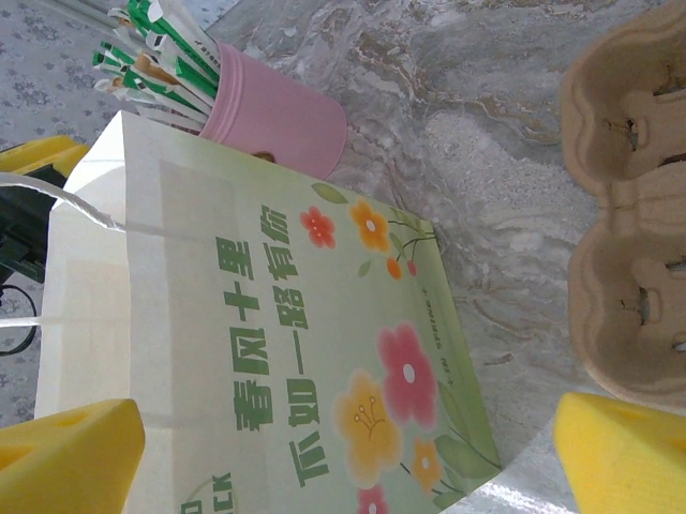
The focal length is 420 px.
**If the brown cup carrier at x=625, y=88 slid sideways at a constant speed, which way, right or left, would get it out of the photo later?**
left

**Should a planner that only sees the left half of the picture be able to grasp the brown cup carrier at x=625, y=88?**
no

